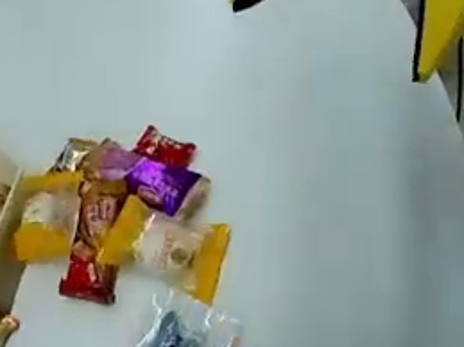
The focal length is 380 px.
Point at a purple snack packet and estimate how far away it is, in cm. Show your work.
Pixel: (172, 192)
Edges: (128, 176), (201, 200)
Apparent span = √((201 − 128)² + (200 − 176)²) = 77 px
Actual span ≈ 5.2 cm
Distance from the camera = focal length × actual span / apparent span = 380 × 5.2 / 77 = 25.7 cm
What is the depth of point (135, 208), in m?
0.240
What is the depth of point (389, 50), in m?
0.326
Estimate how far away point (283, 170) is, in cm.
26.1
